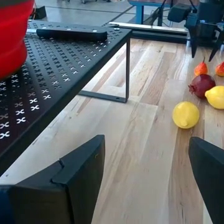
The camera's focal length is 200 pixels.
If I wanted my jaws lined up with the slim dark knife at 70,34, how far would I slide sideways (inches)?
3.8 to the left
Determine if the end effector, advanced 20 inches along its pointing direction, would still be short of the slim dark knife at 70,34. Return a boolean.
false
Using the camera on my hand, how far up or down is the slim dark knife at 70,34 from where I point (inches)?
2.5 up
